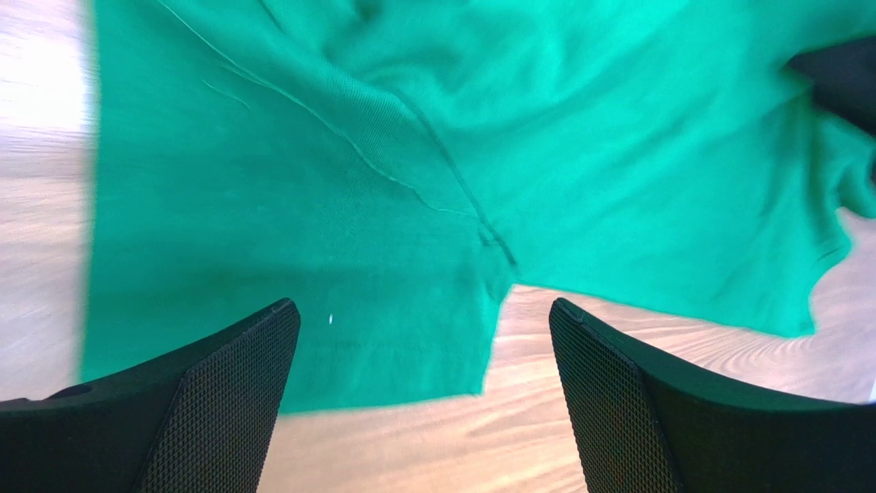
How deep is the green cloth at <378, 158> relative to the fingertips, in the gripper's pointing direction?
6.4 centimeters.

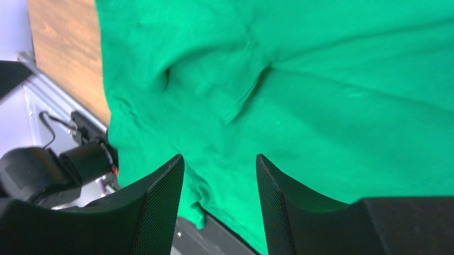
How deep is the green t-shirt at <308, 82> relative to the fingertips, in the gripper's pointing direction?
6.9 centimeters.

